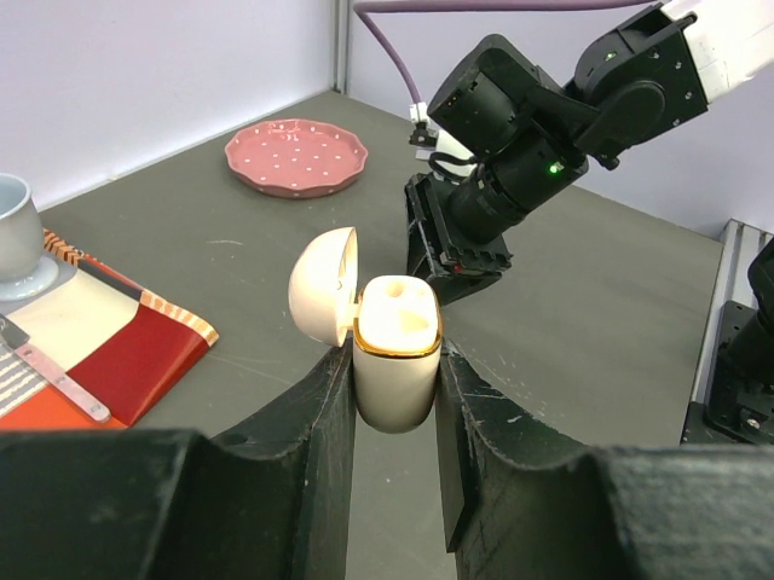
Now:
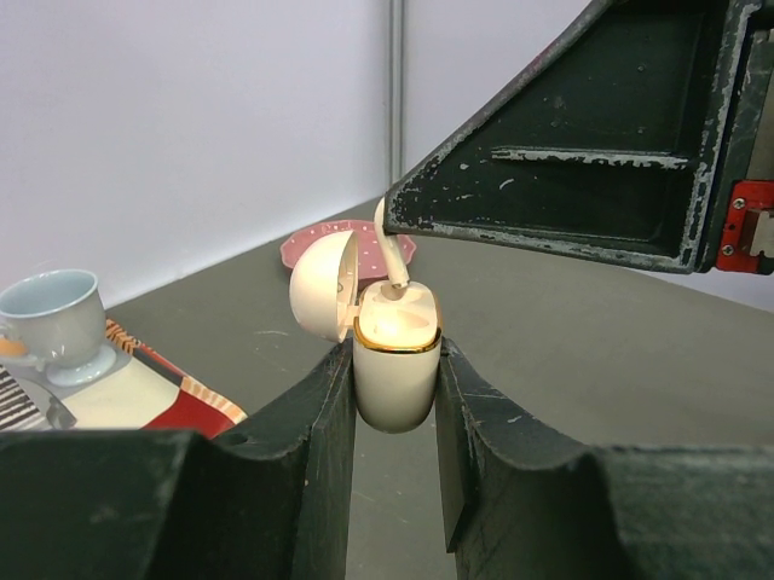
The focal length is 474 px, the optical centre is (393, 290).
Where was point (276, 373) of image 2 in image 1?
[235, 285]
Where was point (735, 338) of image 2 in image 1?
[656, 254]
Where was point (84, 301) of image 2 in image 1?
[18, 211]
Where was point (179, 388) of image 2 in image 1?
[138, 302]
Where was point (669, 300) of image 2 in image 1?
[604, 215]
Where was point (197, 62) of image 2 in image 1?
out of view
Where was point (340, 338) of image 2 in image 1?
moved
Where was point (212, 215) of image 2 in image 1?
[144, 108]
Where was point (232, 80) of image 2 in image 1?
out of view
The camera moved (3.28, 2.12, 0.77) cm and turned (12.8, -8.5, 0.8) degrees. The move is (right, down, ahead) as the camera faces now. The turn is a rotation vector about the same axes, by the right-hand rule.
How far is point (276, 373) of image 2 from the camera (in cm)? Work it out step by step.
Same point in image 1: (235, 285)
Lens distortion: small
With the camera's turn undone = (235, 285) rotated by (-12.8, 8.5, -0.8) degrees = (308, 393)
Disparity in x = 308 - 276 = 32 px
Pixels from centre = 308 - 393 = -85 px
Depth = (focal length * move right - pixels from centre * move ahead) / disparity = (474 * 3.28 - (-85) * 0.77) / 32 = (1554.72 - (-65.45)) / 32 = 1620.17 / 32 = 50.6 cm
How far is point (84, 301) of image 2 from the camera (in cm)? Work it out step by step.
Same point in image 1: (18, 211)
Lens distortion: small
With the camera's turn undone = (18, 211) rotated by (-12.8, 8.5, -0.8) degrees = (124, 324)
Disparity in x = 124 - 84 = 40 px
Pixels from centre = 124 - 393 = -269 px
Depth = (focal length * move right - pixels from centre * move ahead) / disparity = (474 * 3.28 - (-269) * 0.77) / 40 = (1554.72 - (-207.13)) / 40 = 1761.85 / 40 = 44.0 cm
